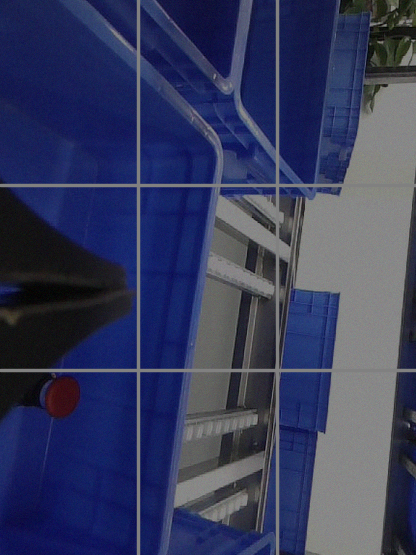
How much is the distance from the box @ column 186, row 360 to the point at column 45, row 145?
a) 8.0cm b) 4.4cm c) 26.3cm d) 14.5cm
c
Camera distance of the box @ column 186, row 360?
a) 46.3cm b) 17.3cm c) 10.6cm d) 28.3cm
a
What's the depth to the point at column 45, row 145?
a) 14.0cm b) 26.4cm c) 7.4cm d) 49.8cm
d
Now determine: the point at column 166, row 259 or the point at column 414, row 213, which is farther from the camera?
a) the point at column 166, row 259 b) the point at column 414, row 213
b
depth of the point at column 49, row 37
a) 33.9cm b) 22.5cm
a
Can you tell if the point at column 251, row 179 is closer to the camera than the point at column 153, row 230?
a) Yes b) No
b
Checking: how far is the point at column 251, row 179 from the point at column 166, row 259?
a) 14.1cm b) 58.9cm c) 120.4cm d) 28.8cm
d
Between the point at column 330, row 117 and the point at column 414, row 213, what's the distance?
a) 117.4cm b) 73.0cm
b
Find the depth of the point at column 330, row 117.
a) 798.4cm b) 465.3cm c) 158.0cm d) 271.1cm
c
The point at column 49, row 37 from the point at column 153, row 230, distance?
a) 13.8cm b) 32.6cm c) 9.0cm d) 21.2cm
d
